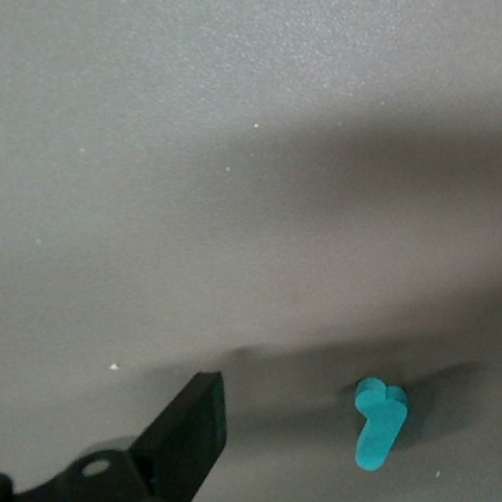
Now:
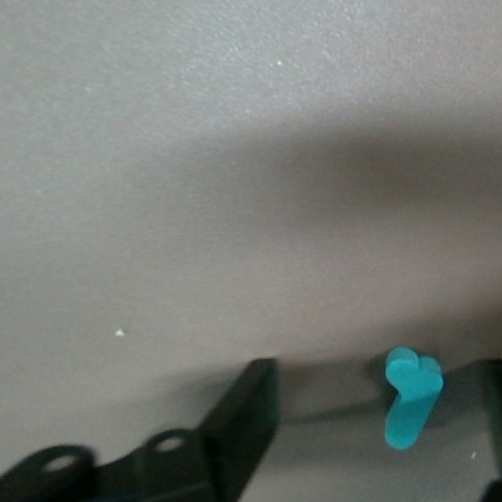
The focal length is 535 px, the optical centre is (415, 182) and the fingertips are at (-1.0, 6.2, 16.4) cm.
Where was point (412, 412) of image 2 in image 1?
[379, 437]
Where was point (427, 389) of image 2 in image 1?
[393, 417]
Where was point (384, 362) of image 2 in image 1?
[354, 389]
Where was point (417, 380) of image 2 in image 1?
[384, 409]
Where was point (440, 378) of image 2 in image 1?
[405, 407]
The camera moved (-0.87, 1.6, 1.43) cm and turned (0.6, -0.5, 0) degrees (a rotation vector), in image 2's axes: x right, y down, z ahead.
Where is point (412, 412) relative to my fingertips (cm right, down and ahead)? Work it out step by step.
Match in image 1: (379, 437)
Lens distortion: small
Without the rotation = (379, 437) rotated by (-0.6, 0.5, 0) degrees = (384, 444)
Parallax in y = 444 - 412 = 32 px
Pixels from centre = 444 - 182 = 262 px
Depth = (focal length × move down - pixels from centre × move ahead) / parallax = (535 × 1.6 - 262 × 1.43) / 32 = (856 - 374.66) / 32 = 481.34 / 32 = 15.0 cm
Right of the camera = (x - centre x) × depth / focal length = (412 - 415) × 15.0 / 535 = -0.1 cm
Down from the camera = (y - centre y) × depth / focal length = (412 - 182) × 15.0 / 535 = 6.4 cm
From the fingertips = (right, down, depth) - fingertips = (-0.1, 6.4, 15.0) - (-1.0, 6.2, 16.4) = (0.9, 0.2, -1.4) cm
If I closed now, would that point be between the fingertips? yes
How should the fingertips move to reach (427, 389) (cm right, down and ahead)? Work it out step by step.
Match in image 1: (393, 417)
Lens distortion: small
Without the rotation = (393, 417) rotated by (-0.6, 0.5, 0) degrees = (398, 424)
Parallax in y = 424 - 389 = 35 px
Pixels from centre = 424 - 182 = 242 px
Depth = (focal length × move down - pixels from centre × move ahead) / parallax = (535 × 1.6 - 242 × 1.43) / 35 = (856 - 346.06) / 35 = 509.94 / 35 = 14.6 cm
Right of the camera = (x - centre x) × depth / focal length = (427 - 415) × 14.6 / 535 = 0.3 cm
Down from the camera = (y - centre y) × depth / focal length = (389 - 182) × 14.6 / 535 = 5.6 cm
From the fingertips = (right, down, depth) - fingertips = (0.3, 5.6, 14.6) - (-1.0, 6.2, 16.4) = (1.3, -0.6, -1.8) cm
If I closed now, would that point be between the fingertips? yes
